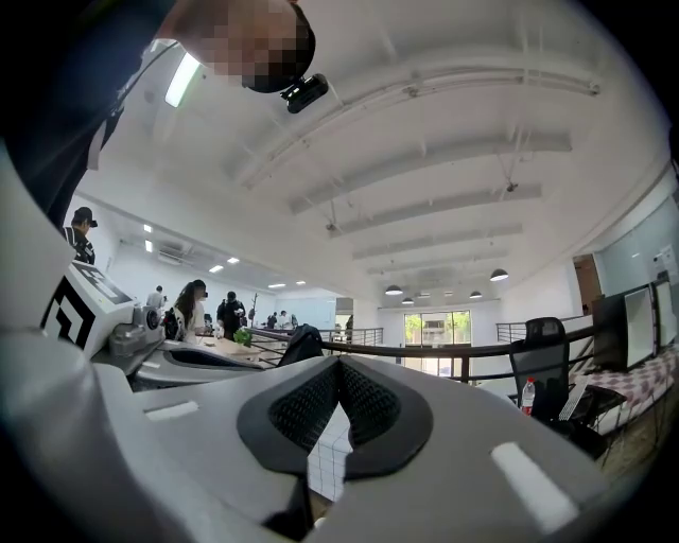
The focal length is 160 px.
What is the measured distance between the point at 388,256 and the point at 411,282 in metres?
1.78

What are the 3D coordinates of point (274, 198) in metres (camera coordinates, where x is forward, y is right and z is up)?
(2.964, -1.353, 1.551)

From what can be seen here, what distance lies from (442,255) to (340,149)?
4.36 m

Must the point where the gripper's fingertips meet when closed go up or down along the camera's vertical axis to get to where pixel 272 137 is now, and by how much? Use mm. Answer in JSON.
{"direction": "up", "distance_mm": 1837}

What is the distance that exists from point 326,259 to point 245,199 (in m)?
2.46

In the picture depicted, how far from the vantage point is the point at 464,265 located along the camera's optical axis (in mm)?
4608

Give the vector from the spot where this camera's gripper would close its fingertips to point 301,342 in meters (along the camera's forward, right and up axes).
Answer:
(1.257, -0.341, -0.558)

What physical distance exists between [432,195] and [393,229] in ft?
4.31

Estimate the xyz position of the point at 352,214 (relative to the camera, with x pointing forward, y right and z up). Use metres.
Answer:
(3.624, 0.290, 1.407)

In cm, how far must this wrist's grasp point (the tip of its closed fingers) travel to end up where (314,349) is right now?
140.1

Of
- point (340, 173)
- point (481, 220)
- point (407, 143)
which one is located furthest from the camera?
point (481, 220)

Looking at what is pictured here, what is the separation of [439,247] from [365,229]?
2.31m

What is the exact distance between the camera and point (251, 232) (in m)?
2.67

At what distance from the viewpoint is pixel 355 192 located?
2948mm

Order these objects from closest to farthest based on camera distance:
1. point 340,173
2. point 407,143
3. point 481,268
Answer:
point 407,143 < point 340,173 < point 481,268

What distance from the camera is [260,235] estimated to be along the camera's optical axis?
2823mm

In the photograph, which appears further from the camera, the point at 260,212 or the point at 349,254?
the point at 349,254

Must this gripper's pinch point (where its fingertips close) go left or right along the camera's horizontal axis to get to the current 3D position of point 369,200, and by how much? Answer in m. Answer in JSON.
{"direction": "right", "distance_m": 0.627}

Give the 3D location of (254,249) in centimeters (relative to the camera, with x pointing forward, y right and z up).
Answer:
(270.7, -157.8, 45.4)

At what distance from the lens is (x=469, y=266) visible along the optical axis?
4621mm

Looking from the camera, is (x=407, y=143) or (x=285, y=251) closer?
(x=407, y=143)

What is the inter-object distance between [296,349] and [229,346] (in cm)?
124.5

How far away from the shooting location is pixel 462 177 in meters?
2.27

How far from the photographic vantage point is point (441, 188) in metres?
2.62

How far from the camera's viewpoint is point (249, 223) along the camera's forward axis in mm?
2637

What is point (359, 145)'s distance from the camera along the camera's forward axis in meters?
1.99

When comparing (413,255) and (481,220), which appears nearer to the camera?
(481,220)
